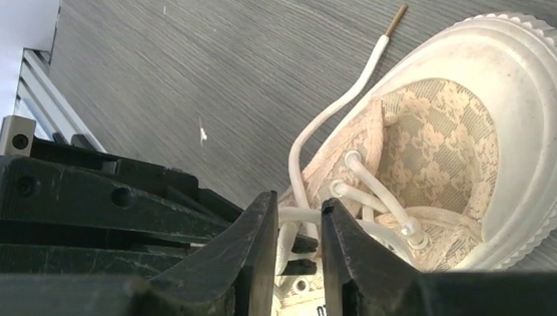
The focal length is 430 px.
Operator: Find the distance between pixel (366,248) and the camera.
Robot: about 0.096 m
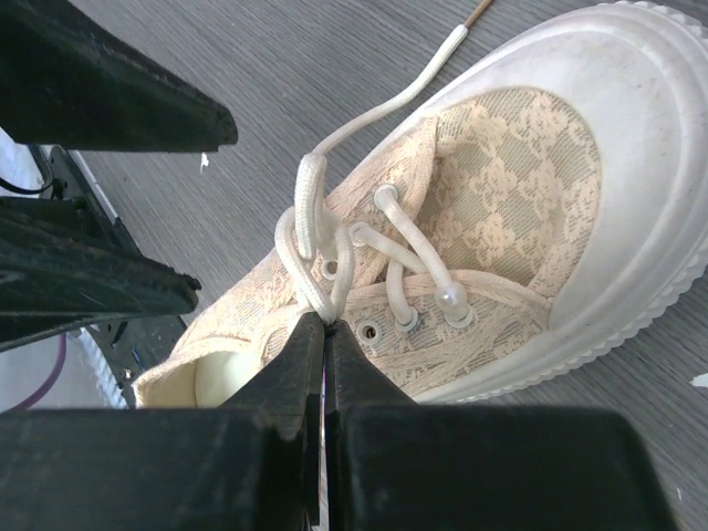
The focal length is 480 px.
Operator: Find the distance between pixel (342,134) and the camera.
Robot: about 0.232 m
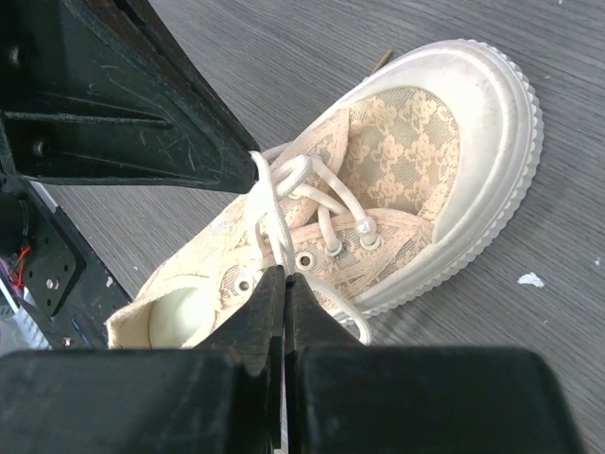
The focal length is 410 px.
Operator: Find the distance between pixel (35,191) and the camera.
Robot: about 0.396 m
